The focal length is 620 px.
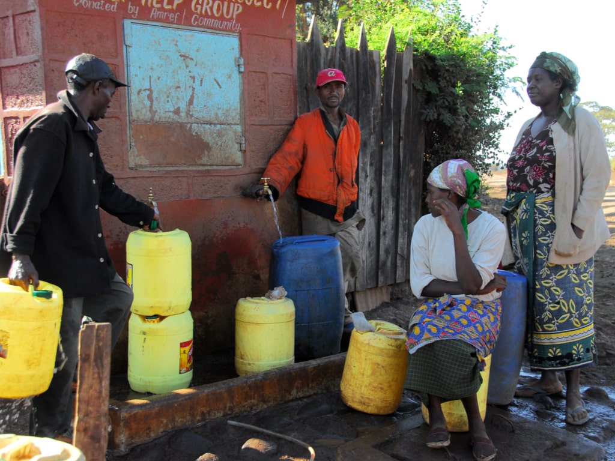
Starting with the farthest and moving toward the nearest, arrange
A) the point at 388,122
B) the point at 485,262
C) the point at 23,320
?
the point at 388,122 > the point at 485,262 > the point at 23,320

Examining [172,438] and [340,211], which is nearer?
[172,438]

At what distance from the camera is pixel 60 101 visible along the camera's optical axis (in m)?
3.15

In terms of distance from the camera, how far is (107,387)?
7.61ft

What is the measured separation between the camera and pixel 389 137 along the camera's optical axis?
6230 mm

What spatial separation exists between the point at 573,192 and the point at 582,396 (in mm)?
1483

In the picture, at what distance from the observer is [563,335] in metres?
3.97

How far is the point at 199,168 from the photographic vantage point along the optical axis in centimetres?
461

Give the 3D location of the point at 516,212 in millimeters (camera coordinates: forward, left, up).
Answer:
(4141, -1391, 118)

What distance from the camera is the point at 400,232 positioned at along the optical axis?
21.5 feet

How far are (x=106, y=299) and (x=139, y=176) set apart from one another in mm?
1180

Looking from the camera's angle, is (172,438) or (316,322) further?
(316,322)

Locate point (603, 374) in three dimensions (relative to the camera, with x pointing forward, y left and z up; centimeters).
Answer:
(473, -225, -110)

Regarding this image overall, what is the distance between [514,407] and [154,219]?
2.65 m

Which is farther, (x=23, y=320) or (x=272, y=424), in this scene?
(x=272, y=424)

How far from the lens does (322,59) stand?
5.52 meters

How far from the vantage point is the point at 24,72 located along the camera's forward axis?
3.96m

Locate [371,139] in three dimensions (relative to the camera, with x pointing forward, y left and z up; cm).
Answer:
(606, -62, 89)

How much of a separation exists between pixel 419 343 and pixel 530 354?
46.3 inches

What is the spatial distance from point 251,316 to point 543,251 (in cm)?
193

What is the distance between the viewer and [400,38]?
259 inches

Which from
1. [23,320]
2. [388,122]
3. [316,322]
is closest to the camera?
[23,320]

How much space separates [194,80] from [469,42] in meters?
3.39
